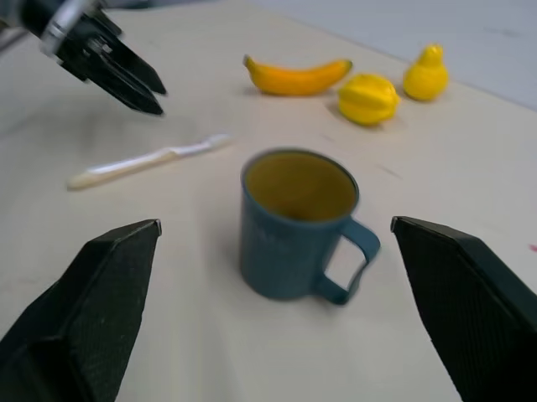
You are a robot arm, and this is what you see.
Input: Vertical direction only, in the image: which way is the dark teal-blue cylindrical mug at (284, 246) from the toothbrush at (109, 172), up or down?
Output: down
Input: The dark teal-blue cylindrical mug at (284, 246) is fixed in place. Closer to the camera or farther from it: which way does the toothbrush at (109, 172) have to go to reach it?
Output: closer
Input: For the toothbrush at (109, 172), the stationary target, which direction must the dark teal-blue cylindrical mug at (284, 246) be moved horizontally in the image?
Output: left
